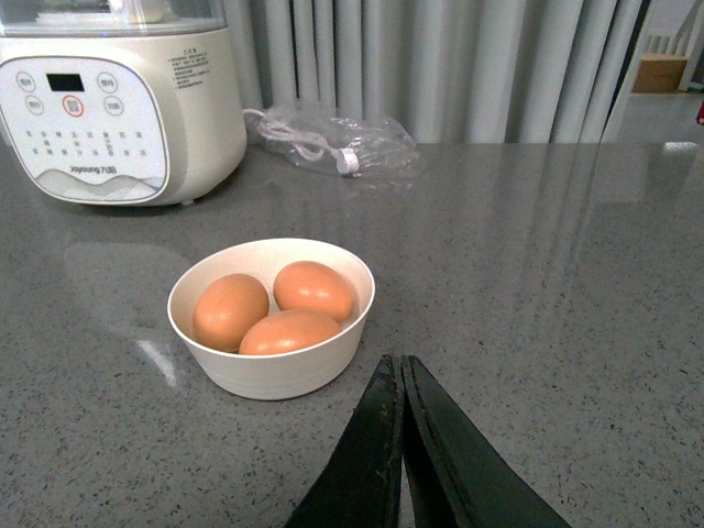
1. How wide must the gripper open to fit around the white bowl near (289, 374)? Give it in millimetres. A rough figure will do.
104
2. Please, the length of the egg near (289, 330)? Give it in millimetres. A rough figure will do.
49
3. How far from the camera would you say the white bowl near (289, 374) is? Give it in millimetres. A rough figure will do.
219
